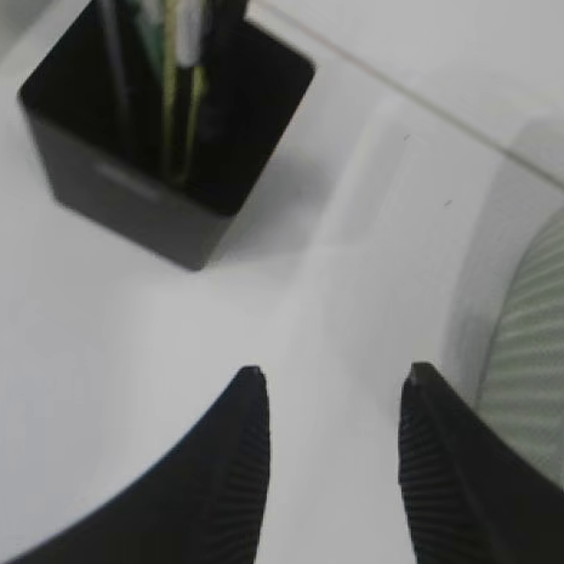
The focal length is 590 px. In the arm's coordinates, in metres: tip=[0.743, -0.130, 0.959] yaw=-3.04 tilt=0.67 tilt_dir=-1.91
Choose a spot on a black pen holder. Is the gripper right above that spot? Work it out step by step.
Black pen holder: at (102, 174)
Spot straight below the gripper: (210, 370)
Offset right in the picture ≈ -0.048 m
Offset up in the picture ≈ 0.067 m
Picture right, in the arm's axes = (cos(yaw), sin(yaw)) = (cos(-3.04), sin(-3.04)) = (-0.995, -0.101)
Picture up, in the arm's axes = (-sin(yaw), cos(yaw)) = (0.101, -0.995)
Move = offset right × picture right + offset up × picture up = -0.048 × (-0.995, -0.101) + 0.067 × (0.101, -0.995) = (0.055, -0.062) m
Goal = tip + move = (0.743, -0.130) + (0.055, -0.062) = (0.798, -0.192) m
Length of the move = √(0.055² + (-0.062)²) = 0.083 m
Lined up (within 0.02 m)? 0.083 ≥ 0.02, so no
